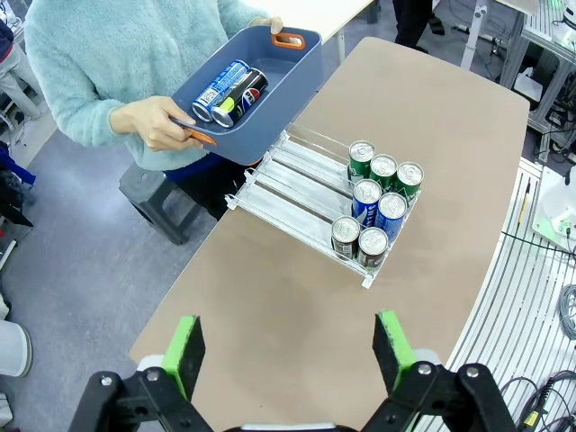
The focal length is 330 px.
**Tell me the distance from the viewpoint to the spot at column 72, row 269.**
Approximately 182.4 cm.

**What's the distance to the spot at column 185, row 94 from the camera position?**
Approximately 56.5 cm.

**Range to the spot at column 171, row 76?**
Approximately 59.5 cm.

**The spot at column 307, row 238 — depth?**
Approximately 70.0 cm.

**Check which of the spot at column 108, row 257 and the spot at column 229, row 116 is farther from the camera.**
The spot at column 108, row 257.

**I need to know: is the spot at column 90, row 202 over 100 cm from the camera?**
Yes.

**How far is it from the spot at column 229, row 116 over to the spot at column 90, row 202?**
Approximately 200.3 cm.

